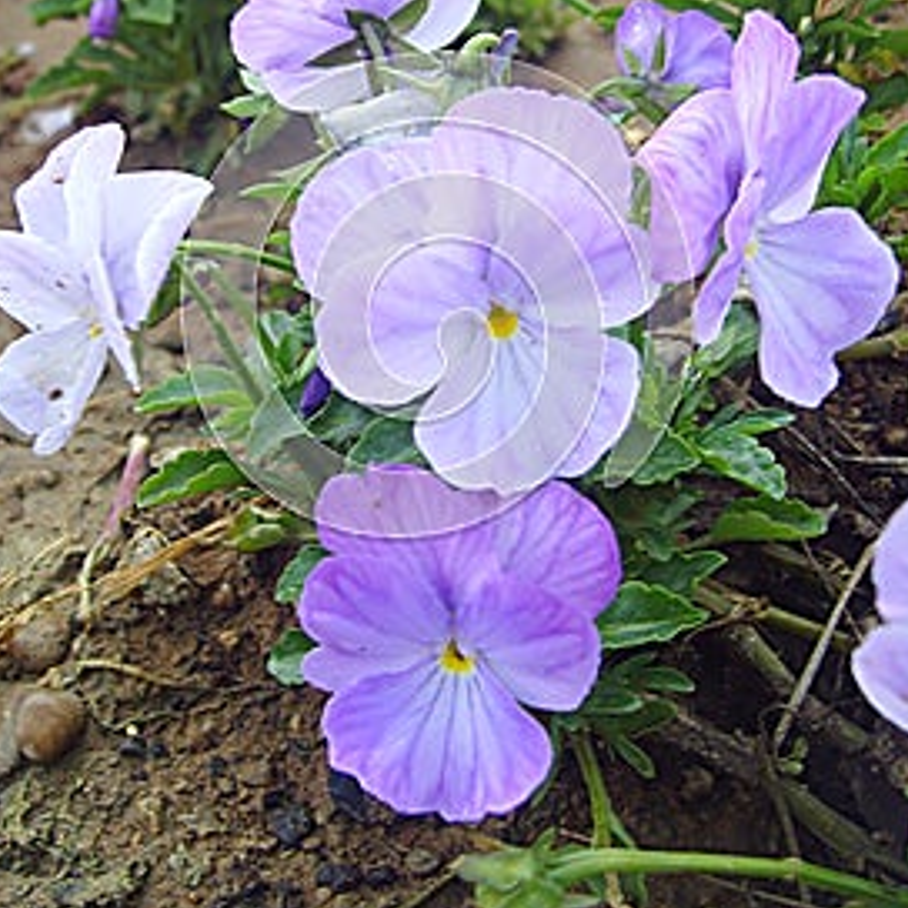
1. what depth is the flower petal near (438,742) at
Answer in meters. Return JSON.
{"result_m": 0.410}
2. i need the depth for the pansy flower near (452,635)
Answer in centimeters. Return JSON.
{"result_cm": 41.2}
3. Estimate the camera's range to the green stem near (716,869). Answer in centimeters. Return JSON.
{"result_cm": 40.2}
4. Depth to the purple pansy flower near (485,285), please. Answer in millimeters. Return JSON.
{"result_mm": 403}
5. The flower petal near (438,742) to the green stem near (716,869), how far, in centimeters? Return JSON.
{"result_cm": 4.1}
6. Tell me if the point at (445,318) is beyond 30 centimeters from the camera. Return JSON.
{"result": true}
